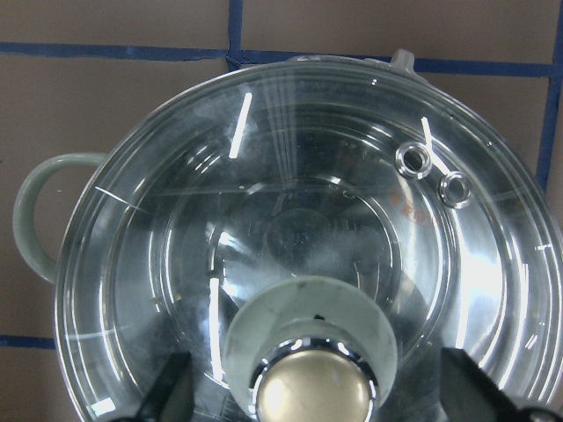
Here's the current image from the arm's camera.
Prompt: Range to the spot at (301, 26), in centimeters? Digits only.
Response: 30.1

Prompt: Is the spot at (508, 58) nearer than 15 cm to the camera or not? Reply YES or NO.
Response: NO

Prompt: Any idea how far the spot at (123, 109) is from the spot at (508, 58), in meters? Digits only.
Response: 0.291

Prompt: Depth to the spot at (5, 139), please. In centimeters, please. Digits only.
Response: 32.1

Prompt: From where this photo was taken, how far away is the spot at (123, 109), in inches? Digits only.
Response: 12.4

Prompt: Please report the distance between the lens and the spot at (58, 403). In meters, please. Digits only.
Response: 0.354

